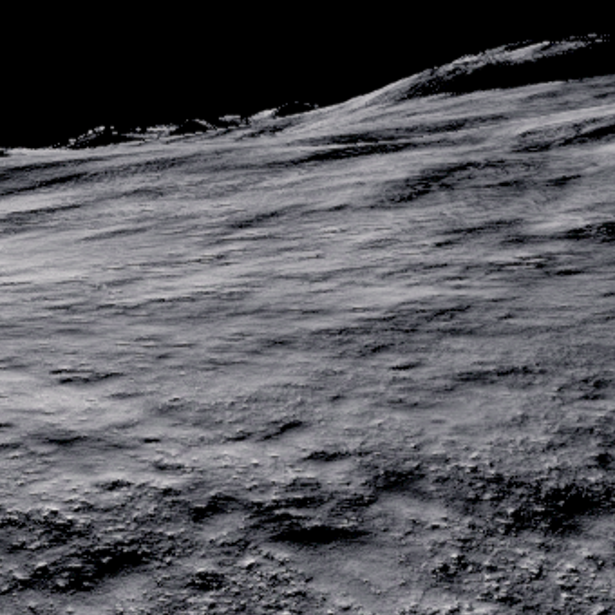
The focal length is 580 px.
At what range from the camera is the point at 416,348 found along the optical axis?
13133 millimetres

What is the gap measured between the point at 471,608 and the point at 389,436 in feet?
11.9

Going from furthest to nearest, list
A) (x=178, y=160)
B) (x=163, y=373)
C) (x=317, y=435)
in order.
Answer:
(x=178, y=160)
(x=163, y=373)
(x=317, y=435)

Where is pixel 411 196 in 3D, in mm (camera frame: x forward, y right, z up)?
(34221, 5344, 5761)

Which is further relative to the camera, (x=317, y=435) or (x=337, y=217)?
(x=337, y=217)

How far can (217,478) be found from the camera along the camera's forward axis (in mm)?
7845

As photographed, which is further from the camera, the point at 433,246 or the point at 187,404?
the point at 433,246

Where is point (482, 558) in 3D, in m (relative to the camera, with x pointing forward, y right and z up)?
(6.75, 1.99, -2.92)

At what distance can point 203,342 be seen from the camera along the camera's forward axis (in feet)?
43.9

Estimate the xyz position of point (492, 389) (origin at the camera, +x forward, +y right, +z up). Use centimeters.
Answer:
(1117, 331, -158)

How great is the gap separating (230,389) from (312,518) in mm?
4087

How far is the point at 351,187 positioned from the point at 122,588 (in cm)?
3521

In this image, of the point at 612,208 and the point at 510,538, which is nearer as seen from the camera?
the point at 510,538

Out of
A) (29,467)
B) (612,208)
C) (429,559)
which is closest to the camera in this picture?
(429,559)

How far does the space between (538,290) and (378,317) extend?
4.80 metres

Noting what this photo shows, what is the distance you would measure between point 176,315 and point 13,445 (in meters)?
7.62

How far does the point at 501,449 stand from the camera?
29.9 feet

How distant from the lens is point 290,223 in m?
29.7

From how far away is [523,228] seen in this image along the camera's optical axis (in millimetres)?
24833

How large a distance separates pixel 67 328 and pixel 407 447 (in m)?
9.44

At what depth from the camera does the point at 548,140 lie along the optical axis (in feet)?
180

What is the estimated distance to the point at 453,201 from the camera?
31813mm

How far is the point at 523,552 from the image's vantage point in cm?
692
